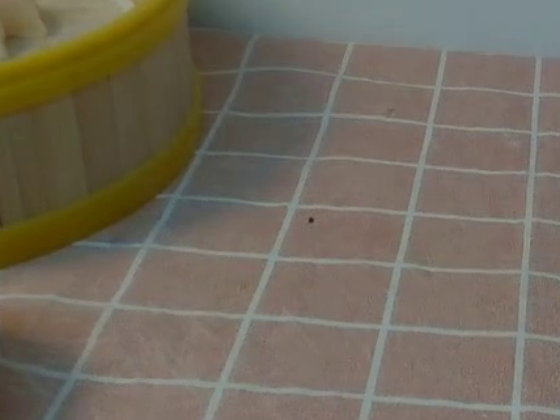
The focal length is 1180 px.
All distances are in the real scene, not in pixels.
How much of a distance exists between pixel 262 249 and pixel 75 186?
6.9 centimetres

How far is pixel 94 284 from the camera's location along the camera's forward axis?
1.381ft

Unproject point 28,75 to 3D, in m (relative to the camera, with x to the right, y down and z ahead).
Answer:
(-0.082, -0.044, 0.412)

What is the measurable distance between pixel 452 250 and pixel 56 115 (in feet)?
0.48

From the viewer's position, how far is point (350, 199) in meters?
0.47

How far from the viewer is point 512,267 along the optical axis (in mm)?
427

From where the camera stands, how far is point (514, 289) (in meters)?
0.41

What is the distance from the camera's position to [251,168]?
49.6 cm

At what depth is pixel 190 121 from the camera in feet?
1.65

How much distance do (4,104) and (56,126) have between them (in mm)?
22

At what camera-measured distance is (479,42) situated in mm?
599

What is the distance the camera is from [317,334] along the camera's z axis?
1.291ft

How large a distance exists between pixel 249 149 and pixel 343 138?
0.04m

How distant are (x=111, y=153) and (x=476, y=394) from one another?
16.7 centimetres

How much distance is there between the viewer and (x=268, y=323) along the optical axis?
1.310 feet

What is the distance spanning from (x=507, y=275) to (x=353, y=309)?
2.39 inches

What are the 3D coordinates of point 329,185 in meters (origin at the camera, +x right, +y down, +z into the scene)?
(0.020, -0.010, 0.482)

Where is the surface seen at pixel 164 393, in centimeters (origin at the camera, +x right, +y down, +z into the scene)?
(-3.5, 5.6, 36.7)
